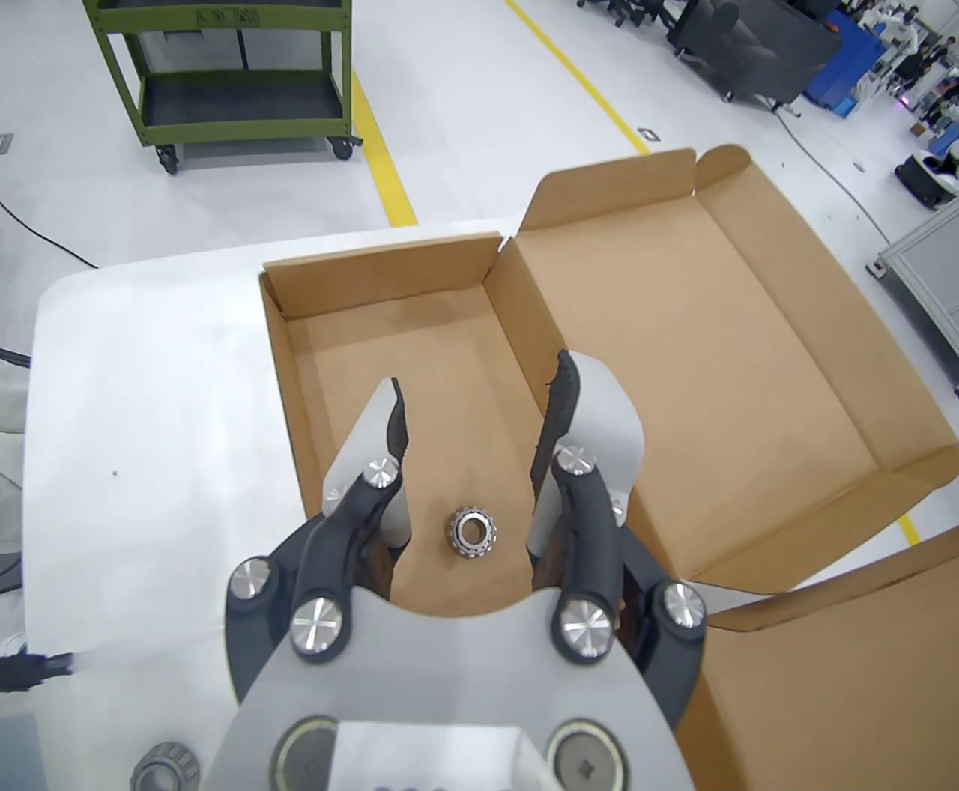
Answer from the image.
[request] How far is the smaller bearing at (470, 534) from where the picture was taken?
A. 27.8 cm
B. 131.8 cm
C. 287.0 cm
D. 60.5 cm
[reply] A. 27.8 cm
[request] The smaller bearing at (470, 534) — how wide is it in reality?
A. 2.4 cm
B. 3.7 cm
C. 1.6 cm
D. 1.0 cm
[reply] B. 3.7 cm
